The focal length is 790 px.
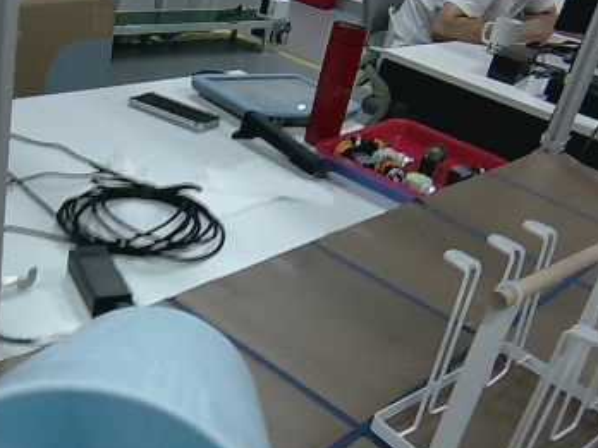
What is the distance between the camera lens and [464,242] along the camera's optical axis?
107.8 centimetres

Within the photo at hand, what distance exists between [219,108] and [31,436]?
143.5 centimetres

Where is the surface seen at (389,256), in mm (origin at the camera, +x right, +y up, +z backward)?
(110, -40, -990)

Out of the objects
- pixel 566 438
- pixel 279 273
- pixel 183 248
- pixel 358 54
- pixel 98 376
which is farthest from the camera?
pixel 358 54

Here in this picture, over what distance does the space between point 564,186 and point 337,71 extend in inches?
16.79

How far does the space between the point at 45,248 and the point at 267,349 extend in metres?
0.38

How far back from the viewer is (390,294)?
901mm

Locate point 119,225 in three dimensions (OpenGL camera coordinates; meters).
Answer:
(-0.244, -0.002, -1.066)

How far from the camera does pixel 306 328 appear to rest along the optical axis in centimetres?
79.9

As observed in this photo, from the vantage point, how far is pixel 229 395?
0.548 ft

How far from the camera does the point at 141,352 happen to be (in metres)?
0.17

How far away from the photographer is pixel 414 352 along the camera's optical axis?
0.80 meters

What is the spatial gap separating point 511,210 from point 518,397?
502 millimetres

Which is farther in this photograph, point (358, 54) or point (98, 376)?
point (358, 54)

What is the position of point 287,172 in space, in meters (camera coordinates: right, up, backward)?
(-0.020, 0.089, -1.384)

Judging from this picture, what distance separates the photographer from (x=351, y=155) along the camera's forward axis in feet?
4.77

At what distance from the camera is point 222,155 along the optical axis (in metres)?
1.40

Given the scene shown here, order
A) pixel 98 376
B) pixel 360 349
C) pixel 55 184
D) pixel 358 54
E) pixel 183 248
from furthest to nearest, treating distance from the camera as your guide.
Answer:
pixel 358 54 → pixel 55 184 → pixel 183 248 → pixel 360 349 → pixel 98 376

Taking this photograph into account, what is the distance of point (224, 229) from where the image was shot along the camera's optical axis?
113.3 cm

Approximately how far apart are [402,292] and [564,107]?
0.62 meters

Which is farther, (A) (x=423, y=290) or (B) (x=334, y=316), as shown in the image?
(A) (x=423, y=290)

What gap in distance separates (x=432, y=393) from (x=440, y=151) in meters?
0.84

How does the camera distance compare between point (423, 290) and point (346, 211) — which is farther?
point (346, 211)
